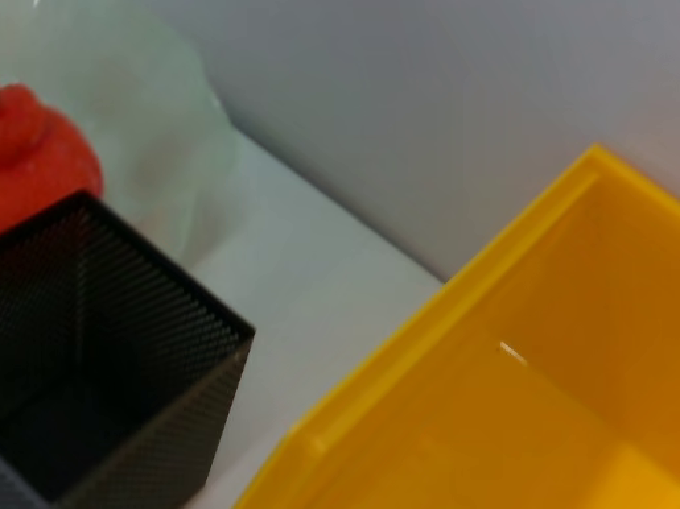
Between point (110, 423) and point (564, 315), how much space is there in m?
0.194

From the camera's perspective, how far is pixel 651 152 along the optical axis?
30.5cm

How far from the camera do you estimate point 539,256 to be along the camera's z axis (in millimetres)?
298

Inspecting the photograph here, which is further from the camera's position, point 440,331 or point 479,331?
point 479,331

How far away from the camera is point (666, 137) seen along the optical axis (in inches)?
11.77

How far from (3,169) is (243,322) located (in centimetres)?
14.1

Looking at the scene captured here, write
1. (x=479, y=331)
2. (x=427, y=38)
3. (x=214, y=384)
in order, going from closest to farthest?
(x=214, y=384) → (x=479, y=331) → (x=427, y=38)

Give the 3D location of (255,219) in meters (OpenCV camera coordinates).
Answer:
(-0.042, -0.018, 0.400)

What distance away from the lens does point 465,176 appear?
36.8cm

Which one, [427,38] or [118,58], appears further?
[118,58]

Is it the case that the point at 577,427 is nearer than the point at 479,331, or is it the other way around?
the point at 479,331

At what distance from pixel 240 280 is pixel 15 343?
12.4cm

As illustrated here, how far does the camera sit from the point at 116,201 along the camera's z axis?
1.232ft

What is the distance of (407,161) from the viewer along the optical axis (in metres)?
0.390

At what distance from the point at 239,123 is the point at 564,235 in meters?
0.212

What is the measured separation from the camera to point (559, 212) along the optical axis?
284mm

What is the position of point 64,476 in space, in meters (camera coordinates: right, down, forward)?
(-0.099, 0.080, 0.294)

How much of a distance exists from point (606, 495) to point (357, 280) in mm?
148

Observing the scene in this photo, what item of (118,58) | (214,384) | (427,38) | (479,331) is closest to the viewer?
(214,384)

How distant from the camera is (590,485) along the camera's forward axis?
348 mm

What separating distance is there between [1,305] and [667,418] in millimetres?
267

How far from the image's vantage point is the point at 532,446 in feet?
1.160

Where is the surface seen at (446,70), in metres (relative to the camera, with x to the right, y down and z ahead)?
(0.047, -0.081, 0.351)
